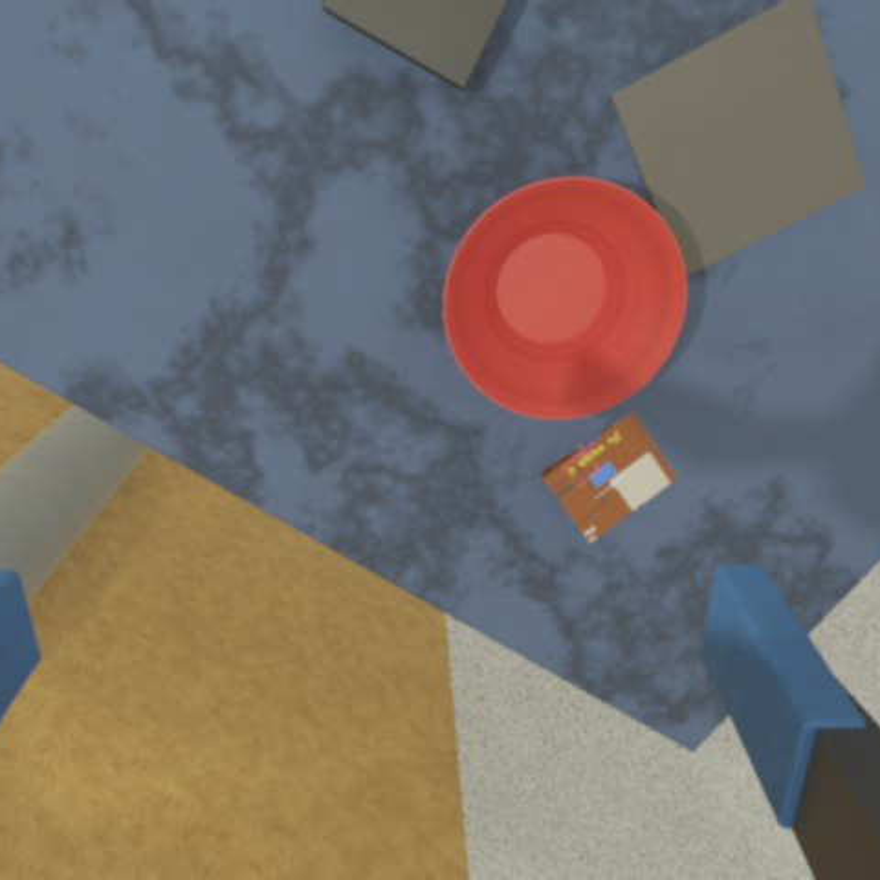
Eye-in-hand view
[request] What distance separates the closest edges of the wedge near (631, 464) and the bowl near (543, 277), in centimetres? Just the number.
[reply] 4.5
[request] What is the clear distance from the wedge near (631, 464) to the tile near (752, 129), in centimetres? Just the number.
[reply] 7.1
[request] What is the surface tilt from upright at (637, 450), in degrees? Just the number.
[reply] 81
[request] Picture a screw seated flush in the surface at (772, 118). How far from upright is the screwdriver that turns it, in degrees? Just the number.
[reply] 0
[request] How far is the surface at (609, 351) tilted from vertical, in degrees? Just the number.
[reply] 37
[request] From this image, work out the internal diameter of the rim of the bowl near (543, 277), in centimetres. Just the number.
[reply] 10.4
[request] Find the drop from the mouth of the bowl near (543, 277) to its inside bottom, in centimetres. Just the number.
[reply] 3.5
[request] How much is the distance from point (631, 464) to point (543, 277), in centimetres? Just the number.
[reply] 11.1
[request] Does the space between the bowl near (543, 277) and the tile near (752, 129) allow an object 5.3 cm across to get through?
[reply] No
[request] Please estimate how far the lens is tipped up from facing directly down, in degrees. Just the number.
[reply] 21
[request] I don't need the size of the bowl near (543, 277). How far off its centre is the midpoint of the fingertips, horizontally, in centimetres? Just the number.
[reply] 7.6
